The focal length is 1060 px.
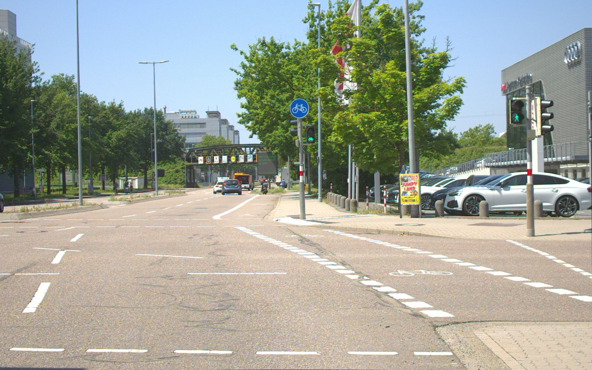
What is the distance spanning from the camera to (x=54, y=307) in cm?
1149

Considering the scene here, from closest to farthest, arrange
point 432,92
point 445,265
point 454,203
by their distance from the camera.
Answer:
point 445,265
point 454,203
point 432,92

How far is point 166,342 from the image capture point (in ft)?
30.1

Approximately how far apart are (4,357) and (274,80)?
5886 centimetres

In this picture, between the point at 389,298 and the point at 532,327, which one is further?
the point at 389,298

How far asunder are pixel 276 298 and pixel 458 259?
5.68 metres

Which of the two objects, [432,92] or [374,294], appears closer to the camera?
[374,294]

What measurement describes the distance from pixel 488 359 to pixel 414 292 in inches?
176

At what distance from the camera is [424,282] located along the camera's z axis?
13.8 m

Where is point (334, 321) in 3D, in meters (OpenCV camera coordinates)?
(0.40, 1.37, 10.39)

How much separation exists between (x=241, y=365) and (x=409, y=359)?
1.35m

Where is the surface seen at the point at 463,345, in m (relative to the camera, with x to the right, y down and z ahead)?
(1.47, 1.41, 9.14)

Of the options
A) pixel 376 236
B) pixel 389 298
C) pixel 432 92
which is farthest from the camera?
pixel 432 92

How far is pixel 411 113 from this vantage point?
34.2m

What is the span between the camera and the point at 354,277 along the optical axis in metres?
14.4

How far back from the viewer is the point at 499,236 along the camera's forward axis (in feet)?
77.1

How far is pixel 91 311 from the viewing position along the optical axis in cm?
1111

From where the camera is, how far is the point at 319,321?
1029cm

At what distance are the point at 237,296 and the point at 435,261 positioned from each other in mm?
5134

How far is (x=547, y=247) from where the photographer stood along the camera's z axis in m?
19.7

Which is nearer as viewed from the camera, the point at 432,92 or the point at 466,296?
the point at 466,296

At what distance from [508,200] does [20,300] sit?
22457 millimetres

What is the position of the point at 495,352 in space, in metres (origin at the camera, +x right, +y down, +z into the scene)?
(1.65, 1.40, 8.65)
